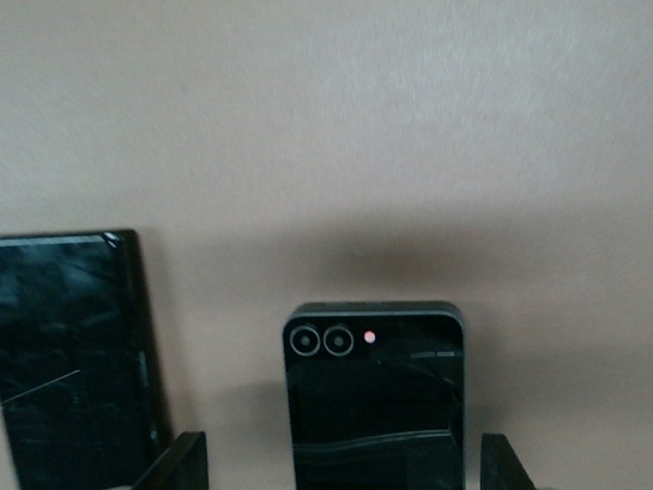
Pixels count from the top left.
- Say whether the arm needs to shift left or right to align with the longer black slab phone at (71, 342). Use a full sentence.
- The longer black slab phone at (71, 342) is positioned to the gripper's left.
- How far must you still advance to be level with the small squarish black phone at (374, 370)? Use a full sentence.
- Along where the gripper points, the separation between its tips and the small squarish black phone at (374, 370) is 1.8 centimetres.
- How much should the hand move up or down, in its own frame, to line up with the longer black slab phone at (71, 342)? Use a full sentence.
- In the end effector's frame, the vertical correction needed to align with the longer black slab phone at (71, 342) is 2.9 centimetres up.
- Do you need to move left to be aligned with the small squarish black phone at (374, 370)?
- no
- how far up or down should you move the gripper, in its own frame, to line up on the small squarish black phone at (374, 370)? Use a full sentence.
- In the gripper frame, the vertical correction needed to align with the small squarish black phone at (374, 370) is 2.1 centimetres up.
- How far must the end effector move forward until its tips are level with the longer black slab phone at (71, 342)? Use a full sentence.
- Projected onto the approach axis, the distance from the fingertips to the longer black slab phone at (71, 342) comes to 3.2 centimetres.
